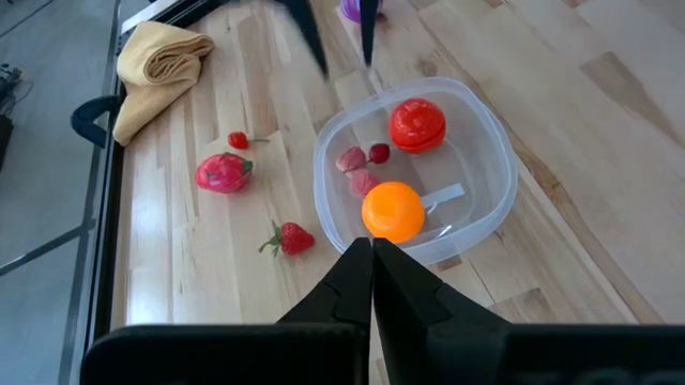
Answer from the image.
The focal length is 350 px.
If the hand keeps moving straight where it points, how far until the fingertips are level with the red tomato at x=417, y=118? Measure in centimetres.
~22 cm.
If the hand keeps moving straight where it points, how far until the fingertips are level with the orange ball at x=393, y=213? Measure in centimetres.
~17 cm.
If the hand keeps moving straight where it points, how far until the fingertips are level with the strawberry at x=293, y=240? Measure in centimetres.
~21 cm.
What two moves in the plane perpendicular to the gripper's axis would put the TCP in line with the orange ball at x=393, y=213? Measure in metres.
Right 0.03 m, down 0.06 m.
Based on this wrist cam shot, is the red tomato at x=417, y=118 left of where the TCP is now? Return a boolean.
False
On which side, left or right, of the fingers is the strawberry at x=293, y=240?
Left.
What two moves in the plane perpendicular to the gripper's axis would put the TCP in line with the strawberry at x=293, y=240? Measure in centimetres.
Left 6 cm, down 10 cm.
